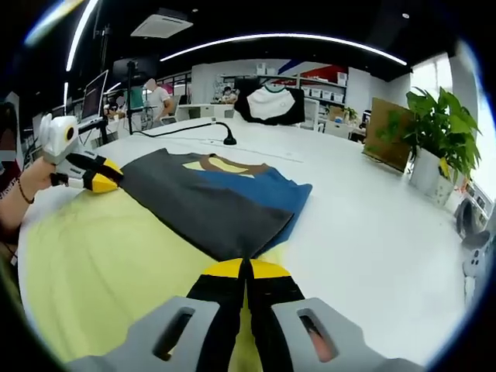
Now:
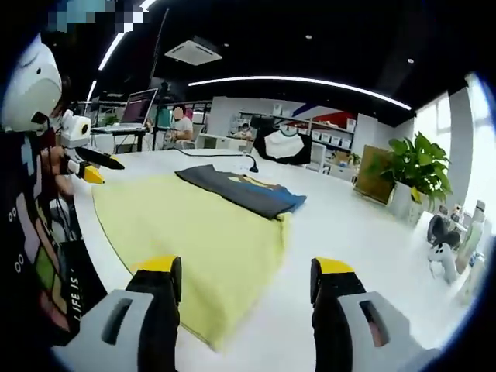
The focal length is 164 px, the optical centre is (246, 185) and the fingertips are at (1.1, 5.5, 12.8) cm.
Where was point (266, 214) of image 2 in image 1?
[232, 256]
